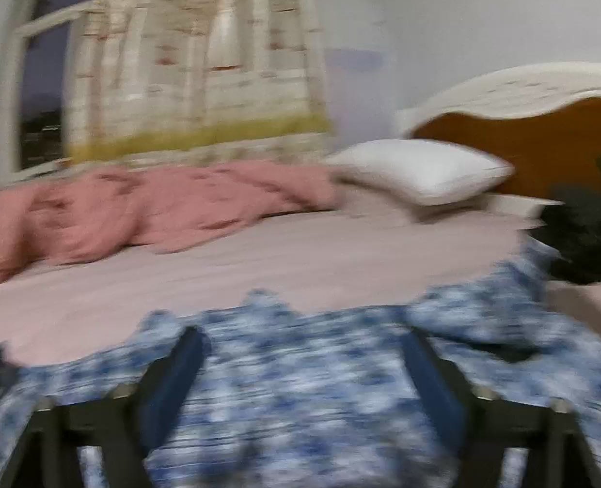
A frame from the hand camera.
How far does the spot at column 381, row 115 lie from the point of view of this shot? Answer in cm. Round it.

about 143 cm

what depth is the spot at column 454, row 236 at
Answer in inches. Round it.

about 26 in

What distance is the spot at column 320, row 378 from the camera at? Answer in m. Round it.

about 0.25 m

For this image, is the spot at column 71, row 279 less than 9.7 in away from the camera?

no

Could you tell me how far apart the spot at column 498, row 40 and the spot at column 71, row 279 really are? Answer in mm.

about 1603 mm

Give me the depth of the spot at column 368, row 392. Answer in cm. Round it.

about 22 cm

